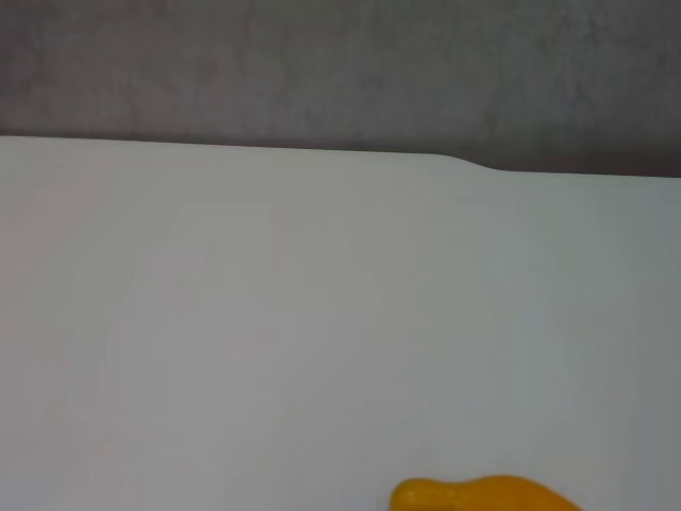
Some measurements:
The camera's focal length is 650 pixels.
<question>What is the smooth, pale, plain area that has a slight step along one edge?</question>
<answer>A flat, pale grey surface</answer>
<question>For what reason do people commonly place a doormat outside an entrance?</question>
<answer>People place a doormat there so that dirt and moisture can be wiped from shoes before entering.</answer>
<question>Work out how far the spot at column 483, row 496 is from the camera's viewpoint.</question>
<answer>~268 mm</answer>
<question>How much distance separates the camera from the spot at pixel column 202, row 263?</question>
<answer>~412 mm</answer>
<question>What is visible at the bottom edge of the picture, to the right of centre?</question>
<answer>Part of a smooth, rounded orange-yellow object</answer>
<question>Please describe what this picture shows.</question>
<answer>The picture shows a broad, pale, plain surface with a darker, mottled grey area beyond it and part of a glossy orange-yellow object at the near edge.</answer>
